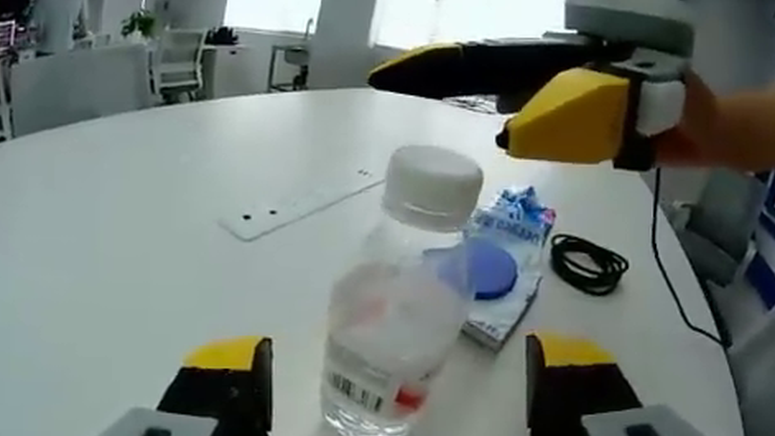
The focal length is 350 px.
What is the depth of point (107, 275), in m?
0.22
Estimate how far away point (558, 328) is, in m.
0.29
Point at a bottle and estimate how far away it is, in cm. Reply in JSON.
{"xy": [399, 305], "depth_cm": 11.3}
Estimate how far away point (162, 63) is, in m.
2.37
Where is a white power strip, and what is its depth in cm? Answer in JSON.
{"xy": [249, 222], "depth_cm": 35.8}
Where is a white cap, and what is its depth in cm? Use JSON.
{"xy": [431, 190], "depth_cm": 10.4}
